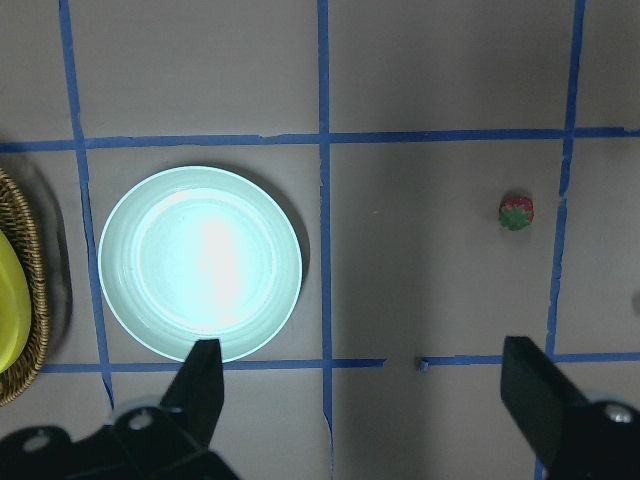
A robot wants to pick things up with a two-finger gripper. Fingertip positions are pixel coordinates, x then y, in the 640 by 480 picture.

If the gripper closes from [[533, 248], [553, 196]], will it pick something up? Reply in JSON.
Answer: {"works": false, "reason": "misses"}

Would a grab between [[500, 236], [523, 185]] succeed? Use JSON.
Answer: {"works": true}

